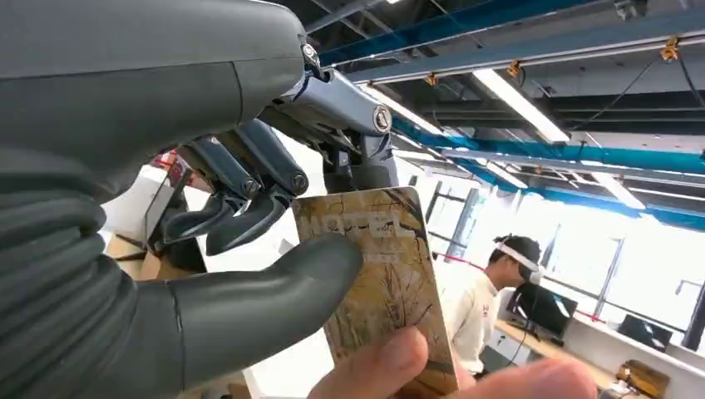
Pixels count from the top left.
Q: At what distance from the camera does pixel x=123, y=254 appear? (in cm)
A: about 110.7 cm
